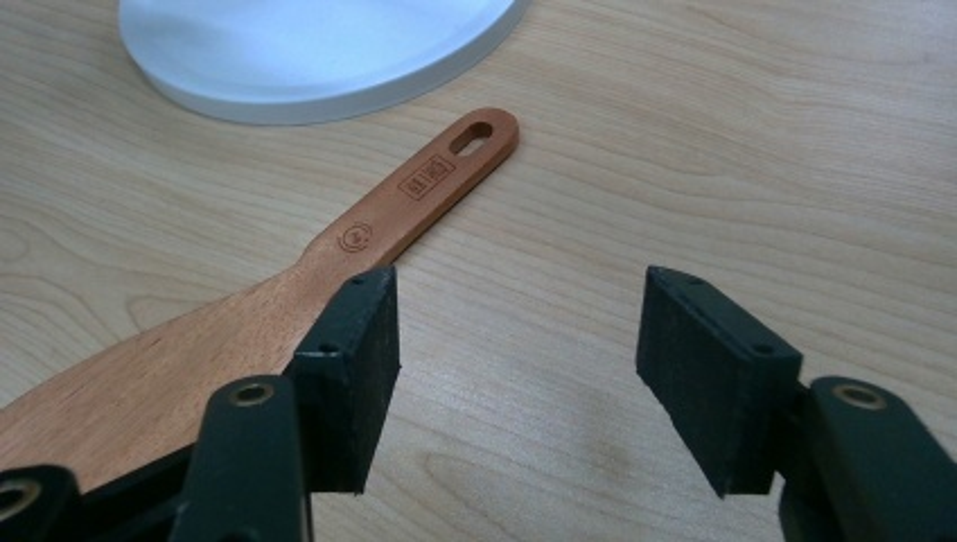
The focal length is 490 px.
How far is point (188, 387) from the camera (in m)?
0.143
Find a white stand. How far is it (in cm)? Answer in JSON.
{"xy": [258, 62], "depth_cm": 21.2}
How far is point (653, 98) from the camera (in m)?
0.197
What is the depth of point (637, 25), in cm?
22.0
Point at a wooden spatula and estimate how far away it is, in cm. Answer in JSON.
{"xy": [111, 414], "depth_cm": 14.0}
